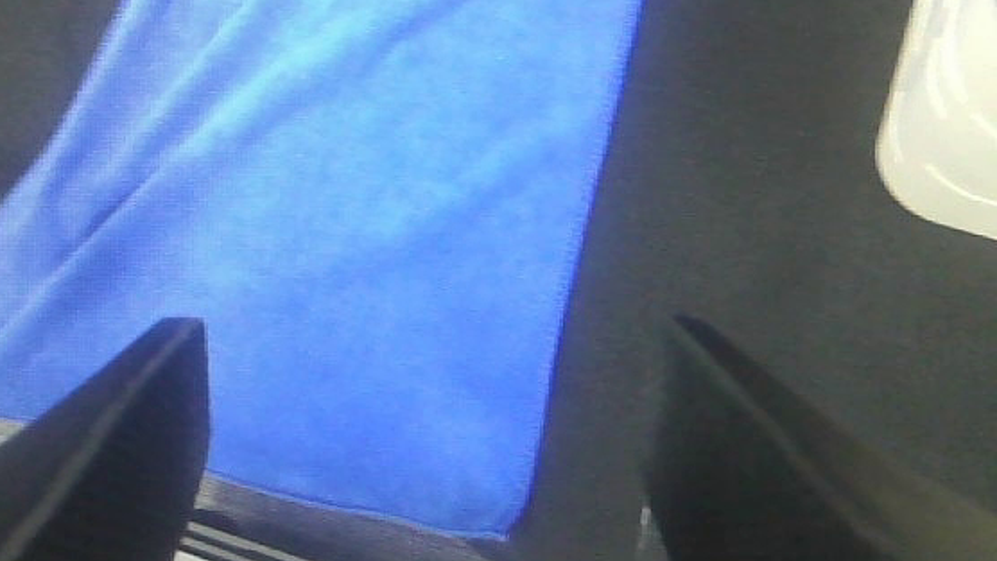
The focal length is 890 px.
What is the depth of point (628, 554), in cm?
40.0
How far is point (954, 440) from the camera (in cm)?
38.8
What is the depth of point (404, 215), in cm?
46.3
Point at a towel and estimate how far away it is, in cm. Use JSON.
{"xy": [325, 147], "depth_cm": 48.2}
